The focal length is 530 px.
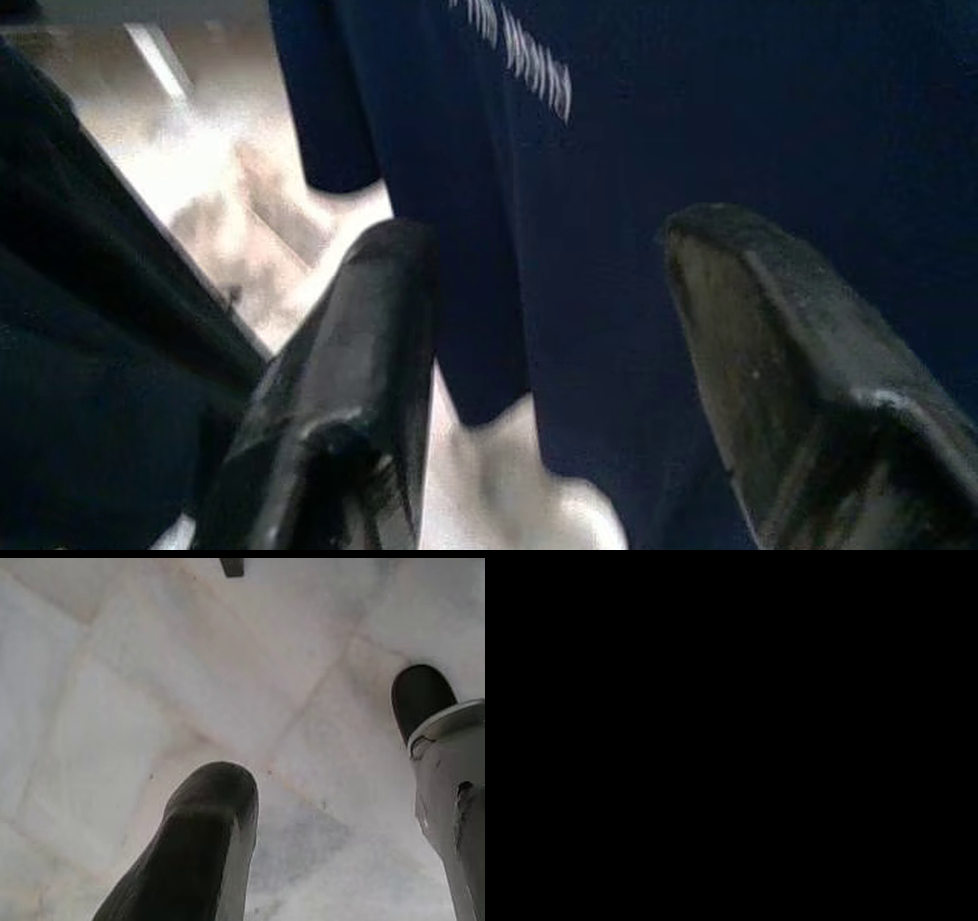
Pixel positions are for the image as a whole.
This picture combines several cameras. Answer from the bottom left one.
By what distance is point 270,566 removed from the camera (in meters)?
0.611

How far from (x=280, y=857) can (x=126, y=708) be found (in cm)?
26.8

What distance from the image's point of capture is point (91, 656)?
685 millimetres

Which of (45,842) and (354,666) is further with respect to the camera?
(45,842)

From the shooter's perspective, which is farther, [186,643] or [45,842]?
[45,842]

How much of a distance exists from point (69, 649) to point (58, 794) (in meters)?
0.189

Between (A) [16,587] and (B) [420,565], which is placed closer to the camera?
(B) [420,565]

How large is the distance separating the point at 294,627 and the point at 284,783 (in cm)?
18.7

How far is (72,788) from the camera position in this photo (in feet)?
2.367

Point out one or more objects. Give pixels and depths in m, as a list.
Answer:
- marble floor (81, 752): 0.710 m

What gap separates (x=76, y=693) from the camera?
698mm

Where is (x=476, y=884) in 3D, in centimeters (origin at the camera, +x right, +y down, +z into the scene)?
(4.1, 2.5, 8.8)

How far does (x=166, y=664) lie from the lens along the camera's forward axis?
2.170 feet

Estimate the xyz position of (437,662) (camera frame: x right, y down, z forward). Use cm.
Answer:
(22.2, -8.7, 58.2)

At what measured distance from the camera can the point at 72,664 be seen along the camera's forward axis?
0.693 m

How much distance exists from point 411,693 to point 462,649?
0.079m

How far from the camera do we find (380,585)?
584 mm

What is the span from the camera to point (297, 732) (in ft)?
2.078
